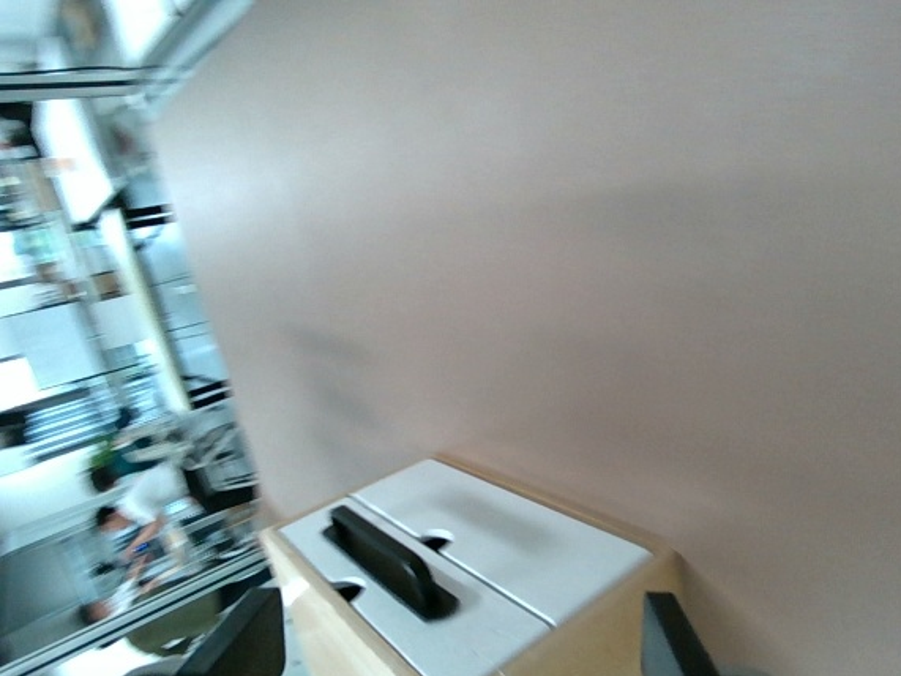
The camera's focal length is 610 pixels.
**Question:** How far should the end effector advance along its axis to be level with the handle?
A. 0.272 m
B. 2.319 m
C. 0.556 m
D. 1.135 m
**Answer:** A

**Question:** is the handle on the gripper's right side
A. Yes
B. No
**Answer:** B

